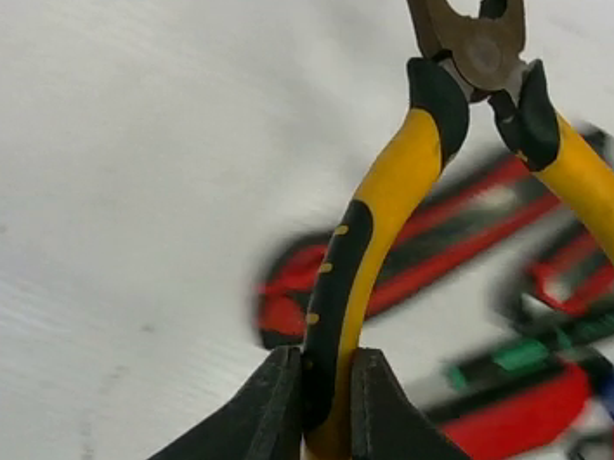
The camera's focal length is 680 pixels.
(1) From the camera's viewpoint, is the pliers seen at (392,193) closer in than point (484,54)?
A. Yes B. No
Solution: A. Yes
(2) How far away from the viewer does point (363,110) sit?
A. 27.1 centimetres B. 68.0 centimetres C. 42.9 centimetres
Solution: A. 27.1 centimetres
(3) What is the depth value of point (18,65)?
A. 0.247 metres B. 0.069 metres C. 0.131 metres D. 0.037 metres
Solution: A. 0.247 metres
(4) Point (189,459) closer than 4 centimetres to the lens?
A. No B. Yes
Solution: A. No
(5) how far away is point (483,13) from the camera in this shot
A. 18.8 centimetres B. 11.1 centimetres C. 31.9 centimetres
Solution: A. 18.8 centimetres
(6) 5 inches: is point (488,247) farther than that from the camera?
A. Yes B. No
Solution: A. Yes
